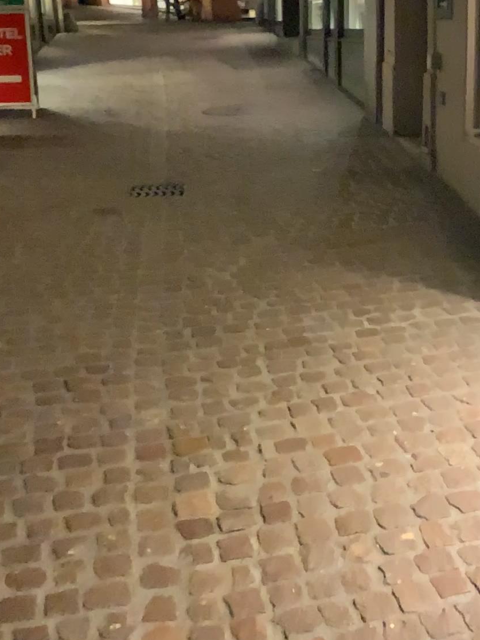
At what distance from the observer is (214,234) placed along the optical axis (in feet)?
15.9

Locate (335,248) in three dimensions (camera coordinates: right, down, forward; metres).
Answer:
(0.47, -0.36, 4.53)

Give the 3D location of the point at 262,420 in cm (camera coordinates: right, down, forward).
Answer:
(7, 32, 292)

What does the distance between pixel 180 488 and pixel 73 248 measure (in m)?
2.42

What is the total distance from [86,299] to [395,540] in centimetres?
215

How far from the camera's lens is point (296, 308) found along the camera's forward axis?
3.81 meters

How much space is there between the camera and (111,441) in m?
2.84

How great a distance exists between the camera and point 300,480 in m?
2.58

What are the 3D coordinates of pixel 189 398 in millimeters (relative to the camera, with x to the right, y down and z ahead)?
(-171, 265, 3098)

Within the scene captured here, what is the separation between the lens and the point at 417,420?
9.30 ft

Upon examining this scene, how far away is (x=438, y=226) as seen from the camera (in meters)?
4.74

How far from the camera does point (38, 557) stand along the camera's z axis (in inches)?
90.1

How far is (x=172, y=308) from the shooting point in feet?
12.8

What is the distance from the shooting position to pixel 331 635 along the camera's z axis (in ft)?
6.54
